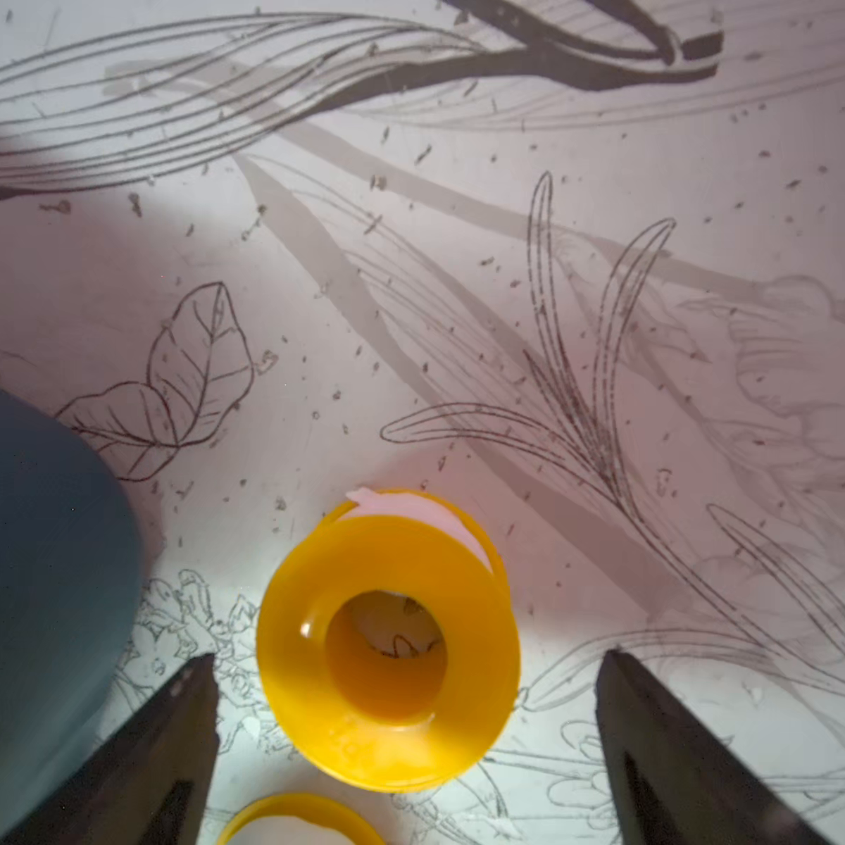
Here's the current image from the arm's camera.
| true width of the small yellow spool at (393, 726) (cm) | 5.6 |
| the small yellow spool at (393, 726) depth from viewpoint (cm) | 10.3 |
